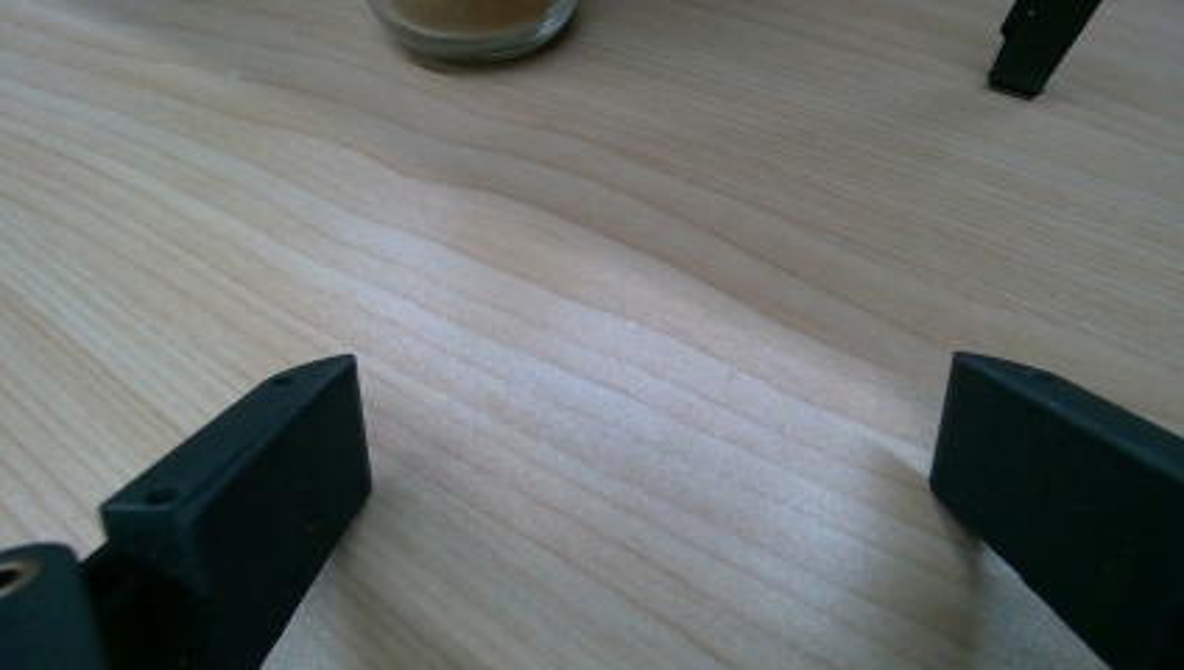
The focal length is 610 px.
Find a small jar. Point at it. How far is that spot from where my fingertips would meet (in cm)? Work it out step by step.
Where the fingertips would meet: at (639, 369), depth ≈ 11.2 cm
Small jar: at (476, 32), depth ≈ 14.9 cm
Ahead = object depth - fingertip depth = 14.9 - 11.2 = 3.7 cm
Right of the fingertips ≈ -3.7 cm
Down from the fingertips ≈ -8.1 cm
Distance = √(ahead² + right² + down²) = √(3.7² + (-3.7)² + (-8.1)²) = 9.6 cm
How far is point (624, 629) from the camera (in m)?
0.079
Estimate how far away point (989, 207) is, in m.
0.127
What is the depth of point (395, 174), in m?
0.130
